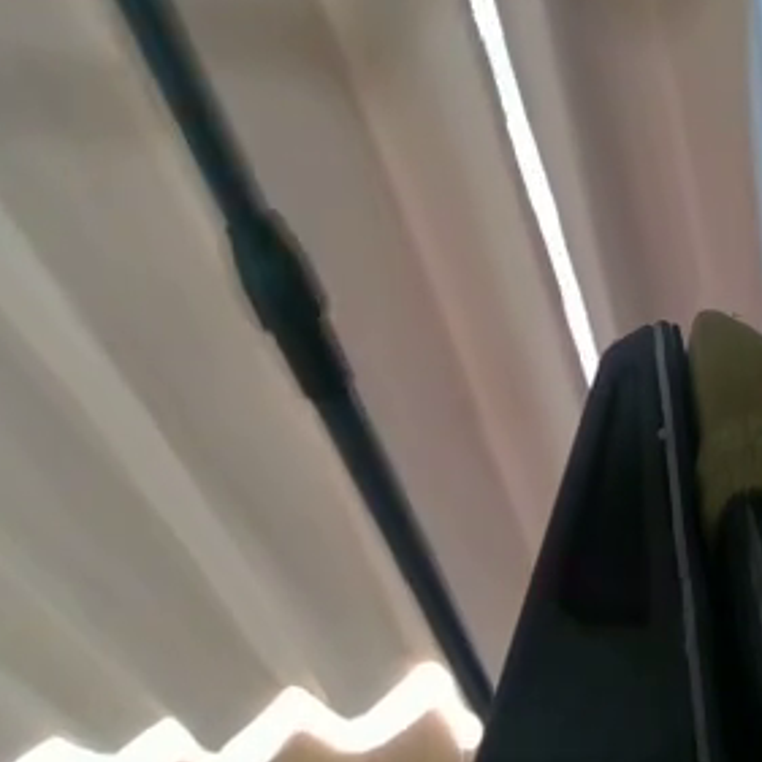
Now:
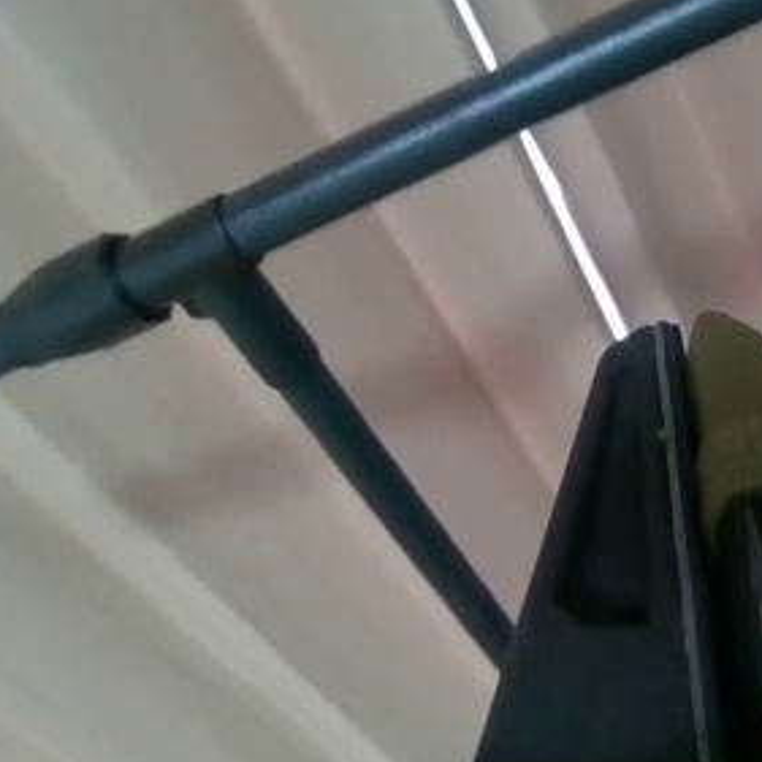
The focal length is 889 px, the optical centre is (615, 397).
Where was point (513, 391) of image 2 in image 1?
[374, 82]
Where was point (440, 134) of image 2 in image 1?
out of view
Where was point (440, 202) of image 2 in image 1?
out of view
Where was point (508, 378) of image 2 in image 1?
[370, 64]
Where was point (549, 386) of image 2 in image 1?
[411, 84]
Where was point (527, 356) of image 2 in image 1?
[393, 42]
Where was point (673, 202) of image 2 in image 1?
out of view
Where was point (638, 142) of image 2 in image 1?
out of view
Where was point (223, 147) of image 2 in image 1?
out of view
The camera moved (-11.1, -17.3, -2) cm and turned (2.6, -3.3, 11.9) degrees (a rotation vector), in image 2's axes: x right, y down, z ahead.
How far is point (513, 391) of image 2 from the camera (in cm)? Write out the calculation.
Same point in image 1: (374, 82)
Lens distortion: small
Corrected for the turn = (374, 82) rotated by (-2.6, 3.3, -11.9) degrees = (377, 180)
Disparity in y = 180 - 391 = -211 px
Pixels from centre = 180 - 397 = -217 px
Depth = (focal length * move down - pixels from centre * move ahead) / disparity = (889 * (-17.3) - (-217) * (-2)) / (-211) = (-15379.7 - 434) / (-211) = -15813.7 / (-211) = 74.9 cm
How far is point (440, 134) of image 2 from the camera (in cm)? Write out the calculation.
Same point in image 1: out of view, so can't triangulate
Estimated depth: about 23.4 cm
